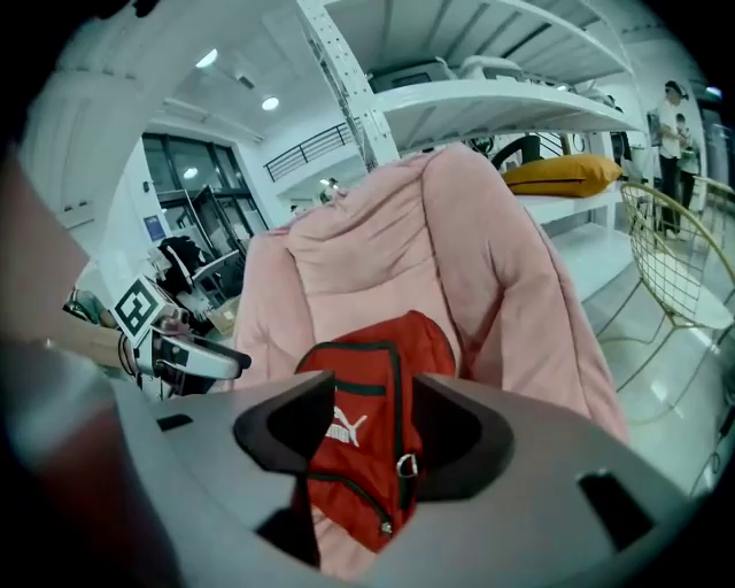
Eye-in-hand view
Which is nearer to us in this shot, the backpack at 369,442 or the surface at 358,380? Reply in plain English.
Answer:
Pretty sure it's the backpack at 369,442.
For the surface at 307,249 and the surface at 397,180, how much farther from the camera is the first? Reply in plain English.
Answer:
Estimated 90 millimeters.
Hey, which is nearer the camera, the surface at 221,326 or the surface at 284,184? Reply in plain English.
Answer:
The surface at 221,326 is the nearer one.
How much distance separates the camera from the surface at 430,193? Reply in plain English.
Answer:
Its depth is about 307 millimeters.
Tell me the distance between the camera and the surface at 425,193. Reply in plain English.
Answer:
The depth is 317 millimeters.
